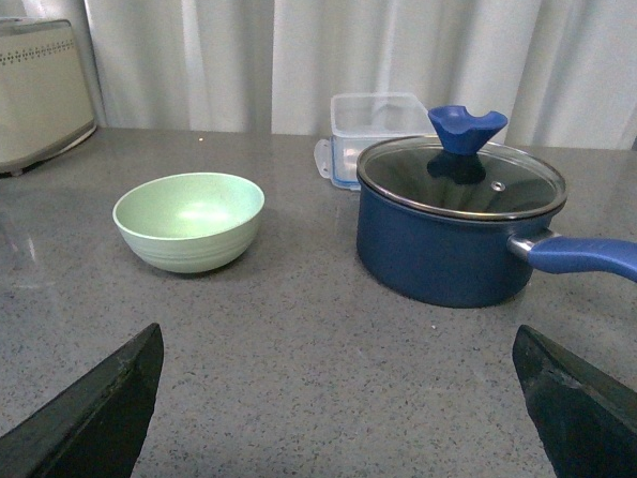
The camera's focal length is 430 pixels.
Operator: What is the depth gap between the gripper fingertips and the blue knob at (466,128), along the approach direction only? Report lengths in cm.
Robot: 25.1 centimetres.
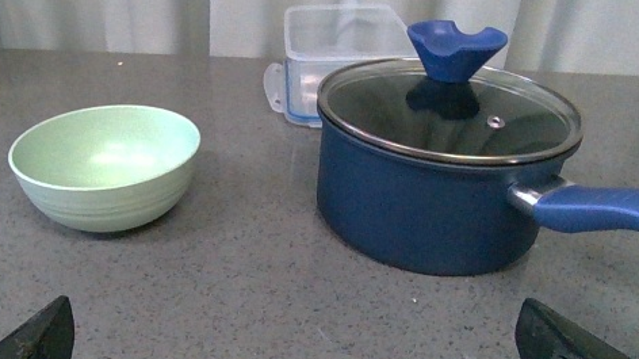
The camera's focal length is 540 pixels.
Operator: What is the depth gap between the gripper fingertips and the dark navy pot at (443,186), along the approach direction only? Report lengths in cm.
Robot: 19.2 centimetres.
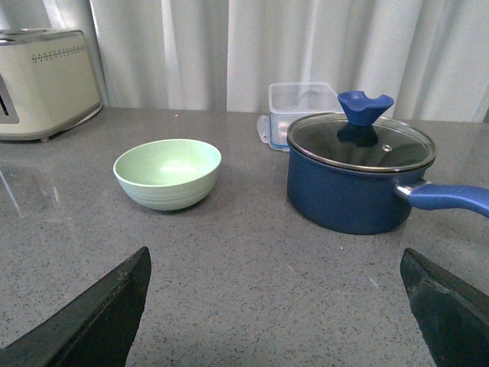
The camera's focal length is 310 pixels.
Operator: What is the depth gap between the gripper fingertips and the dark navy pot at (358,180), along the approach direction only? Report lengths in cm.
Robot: 19.3 centimetres.
